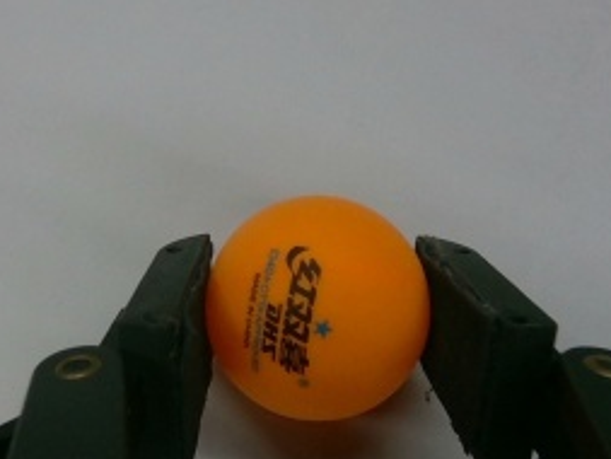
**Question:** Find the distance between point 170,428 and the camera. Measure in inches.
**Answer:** 2.7 inches

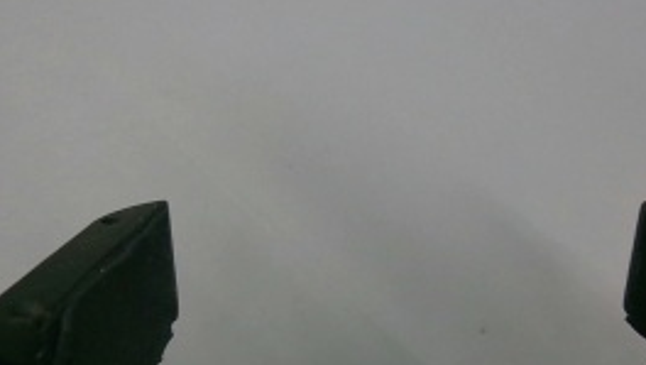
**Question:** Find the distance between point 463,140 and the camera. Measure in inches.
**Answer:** 6.9 inches

